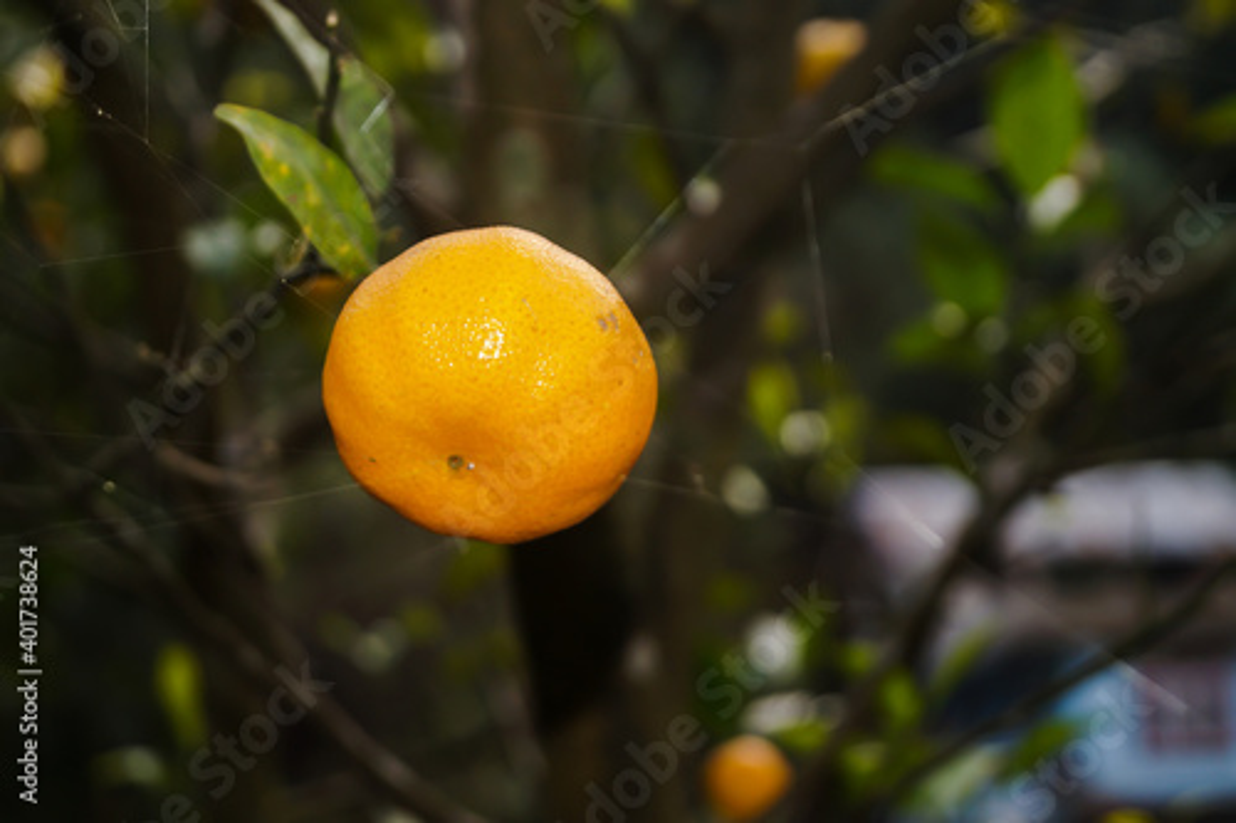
In the real world, how wide is the orange fruit located at (x=490, y=386) in centimeters? Leave out the unit. -> 6.4
I want to know how far the thin twig located at (x=330, y=80) is from the camera. I need it in centimeters. Leave out the unit. -> 35.5
At what distance from the camera does the orange fruit located at (x=490, y=386) appear in centimeters? Leave out the unit. -> 33.0
how far away is the green leaf located at (x=310, y=189) from the camera in this shot
I need it in centimeters. Leave out the unit. -> 33.2
how far the orange fruit located at (x=490, y=386) from the green leaf located at (x=310, y=189)
I need it in centimeters. Leave out the unit. -> 5.2
